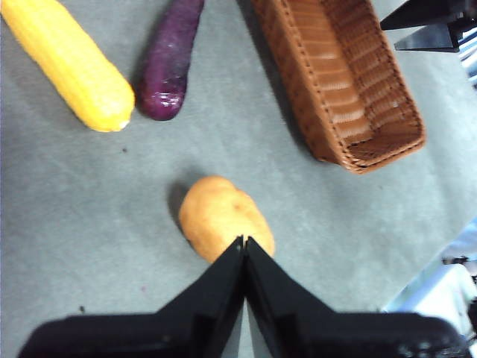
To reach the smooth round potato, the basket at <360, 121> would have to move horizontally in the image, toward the left.
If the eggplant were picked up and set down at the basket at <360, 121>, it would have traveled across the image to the right.
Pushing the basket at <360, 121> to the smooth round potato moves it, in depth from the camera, closer
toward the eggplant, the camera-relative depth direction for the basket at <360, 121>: closer
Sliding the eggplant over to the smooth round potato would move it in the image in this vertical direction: down.
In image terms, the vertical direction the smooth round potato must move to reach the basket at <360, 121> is up.
